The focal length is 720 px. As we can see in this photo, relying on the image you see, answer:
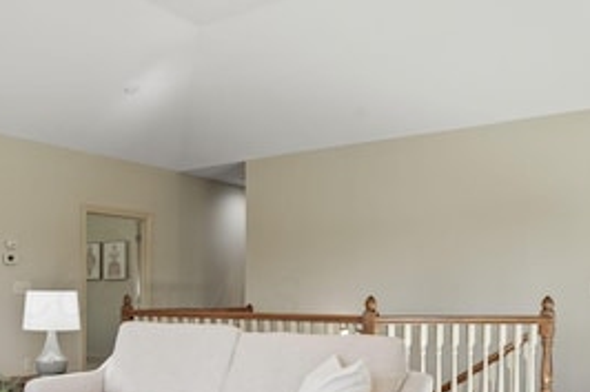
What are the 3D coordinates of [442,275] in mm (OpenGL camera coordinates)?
(1340, -776, -7104)

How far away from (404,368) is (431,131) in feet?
13.2

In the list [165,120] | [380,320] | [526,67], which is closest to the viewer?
[380,320]

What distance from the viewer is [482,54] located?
6.16 meters

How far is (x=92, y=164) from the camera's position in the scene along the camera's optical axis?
7.43m

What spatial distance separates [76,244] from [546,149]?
441 centimetres

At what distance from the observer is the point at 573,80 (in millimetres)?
6322

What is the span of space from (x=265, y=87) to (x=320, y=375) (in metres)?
4.09

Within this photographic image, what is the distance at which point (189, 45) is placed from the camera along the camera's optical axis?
644 cm

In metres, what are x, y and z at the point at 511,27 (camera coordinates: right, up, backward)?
(1.50, 1.18, -5.84)

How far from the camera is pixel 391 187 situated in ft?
24.4

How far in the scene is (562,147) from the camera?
6705mm

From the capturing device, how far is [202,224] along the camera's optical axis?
29.7 ft

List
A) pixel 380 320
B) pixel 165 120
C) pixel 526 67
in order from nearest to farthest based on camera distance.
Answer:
pixel 380 320
pixel 526 67
pixel 165 120

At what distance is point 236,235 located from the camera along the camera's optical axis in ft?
32.0

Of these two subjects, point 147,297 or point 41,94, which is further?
point 147,297

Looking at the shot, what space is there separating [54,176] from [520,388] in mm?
4605

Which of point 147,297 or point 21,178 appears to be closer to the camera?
point 21,178

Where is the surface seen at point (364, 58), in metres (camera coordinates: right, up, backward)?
(0.52, 1.10, -6.33)

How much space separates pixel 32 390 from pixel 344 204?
4.43m

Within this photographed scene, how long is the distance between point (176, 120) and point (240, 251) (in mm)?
2832

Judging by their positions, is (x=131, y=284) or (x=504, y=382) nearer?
(x=504, y=382)

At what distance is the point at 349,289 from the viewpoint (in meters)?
7.54
